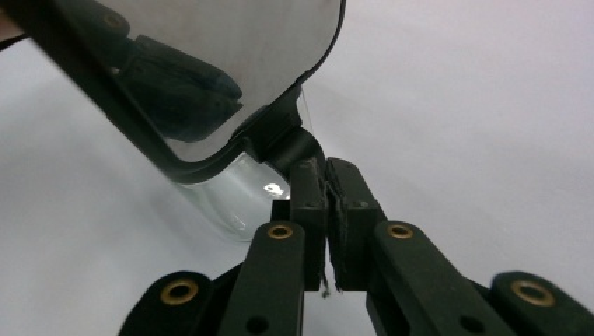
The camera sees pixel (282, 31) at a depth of 8 cm.
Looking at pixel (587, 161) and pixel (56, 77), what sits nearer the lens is pixel (587, 161).
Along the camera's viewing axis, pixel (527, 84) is 19 cm out.
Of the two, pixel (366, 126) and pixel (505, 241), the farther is pixel (366, 126).
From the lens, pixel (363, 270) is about 7 cm away.
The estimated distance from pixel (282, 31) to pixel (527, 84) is 19 cm.
